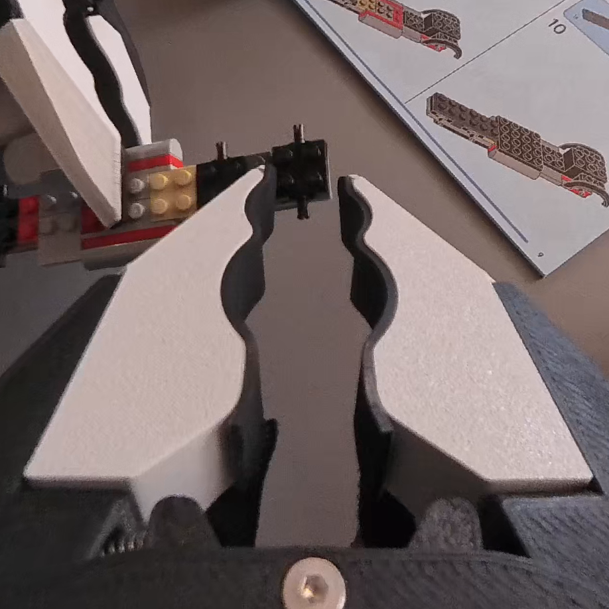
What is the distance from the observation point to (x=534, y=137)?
223 mm

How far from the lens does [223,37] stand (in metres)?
0.25

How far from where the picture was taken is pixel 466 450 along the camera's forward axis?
0.07 m

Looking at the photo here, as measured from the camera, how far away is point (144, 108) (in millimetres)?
199

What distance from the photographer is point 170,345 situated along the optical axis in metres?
0.08

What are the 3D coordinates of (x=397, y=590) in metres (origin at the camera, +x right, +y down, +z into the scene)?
(0.009, 0.026, 0.055)

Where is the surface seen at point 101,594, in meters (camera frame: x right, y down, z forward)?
(-0.019, 0.026, 0.055)

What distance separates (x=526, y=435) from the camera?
7.3cm

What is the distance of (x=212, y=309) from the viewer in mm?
90

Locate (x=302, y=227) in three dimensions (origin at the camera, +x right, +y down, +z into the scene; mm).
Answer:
(0, -35, 224)

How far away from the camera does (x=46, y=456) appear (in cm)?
7.0

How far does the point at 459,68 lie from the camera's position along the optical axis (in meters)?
0.23
